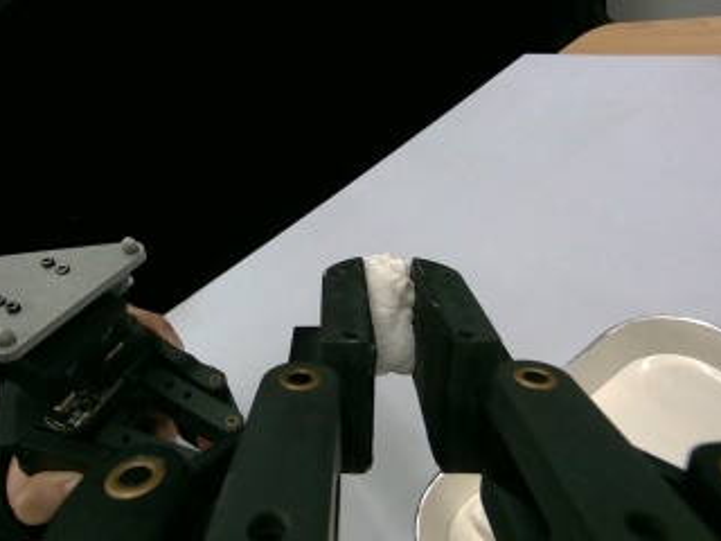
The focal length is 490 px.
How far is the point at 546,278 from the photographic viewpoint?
0.938 feet

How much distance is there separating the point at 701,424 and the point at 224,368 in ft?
0.965

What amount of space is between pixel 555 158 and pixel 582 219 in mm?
82

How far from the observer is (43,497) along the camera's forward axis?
0.188 metres

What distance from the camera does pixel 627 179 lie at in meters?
0.316

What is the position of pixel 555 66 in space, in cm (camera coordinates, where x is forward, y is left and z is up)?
(49.0, -19.3, 20.3)

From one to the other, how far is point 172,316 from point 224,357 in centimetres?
12.3

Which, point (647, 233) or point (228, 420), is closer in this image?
point (228, 420)

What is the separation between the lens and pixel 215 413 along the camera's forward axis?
0.200 metres

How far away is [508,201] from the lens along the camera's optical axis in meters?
0.358

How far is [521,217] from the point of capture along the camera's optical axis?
337 mm

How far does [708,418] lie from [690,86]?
0.271 meters

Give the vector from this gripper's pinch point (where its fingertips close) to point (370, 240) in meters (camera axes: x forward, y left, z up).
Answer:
(0.296, -0.003, 0.032)

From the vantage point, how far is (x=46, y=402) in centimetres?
18.2

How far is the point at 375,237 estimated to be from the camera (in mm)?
406

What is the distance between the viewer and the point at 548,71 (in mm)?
488

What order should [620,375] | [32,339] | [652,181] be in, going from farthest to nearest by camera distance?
[652,181], [620,375], [32,339]

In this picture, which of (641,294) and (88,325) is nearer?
(88,325)

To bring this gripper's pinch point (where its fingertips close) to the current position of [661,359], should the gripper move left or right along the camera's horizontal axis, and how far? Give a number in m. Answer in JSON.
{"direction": "right", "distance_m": 0.125}

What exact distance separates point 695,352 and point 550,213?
0.140 m

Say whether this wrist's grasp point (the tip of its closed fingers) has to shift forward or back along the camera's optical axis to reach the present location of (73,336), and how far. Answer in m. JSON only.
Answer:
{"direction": "forward", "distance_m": 0.059}

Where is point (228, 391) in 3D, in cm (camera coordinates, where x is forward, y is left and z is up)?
(21.3, 5.8, -5.3)

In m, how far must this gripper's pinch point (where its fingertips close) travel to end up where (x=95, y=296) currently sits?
0.112

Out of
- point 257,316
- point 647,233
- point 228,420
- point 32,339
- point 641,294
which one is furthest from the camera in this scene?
point 257,316

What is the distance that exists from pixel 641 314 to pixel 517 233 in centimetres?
10.4

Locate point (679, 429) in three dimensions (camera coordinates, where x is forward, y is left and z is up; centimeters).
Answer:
(19.2, -12.3, -6.1)

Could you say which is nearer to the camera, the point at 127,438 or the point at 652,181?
the point at 127,438
